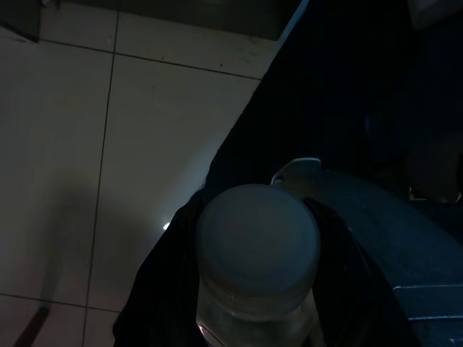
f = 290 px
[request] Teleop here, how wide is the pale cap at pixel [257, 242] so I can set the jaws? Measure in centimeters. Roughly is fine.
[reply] It's about 3 centimeters across.
